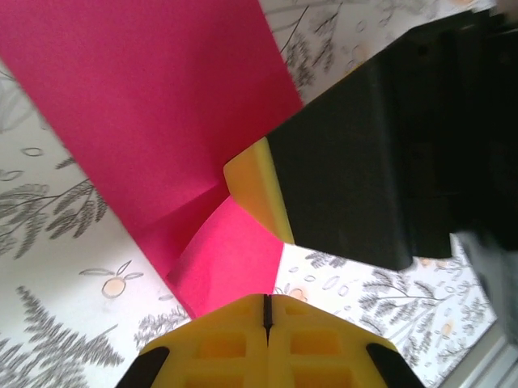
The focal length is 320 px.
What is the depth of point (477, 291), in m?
0.241
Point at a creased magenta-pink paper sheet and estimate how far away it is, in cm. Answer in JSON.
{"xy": [155, 90], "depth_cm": 12.3}
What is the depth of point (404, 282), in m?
0.201
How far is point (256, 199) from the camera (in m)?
0.104
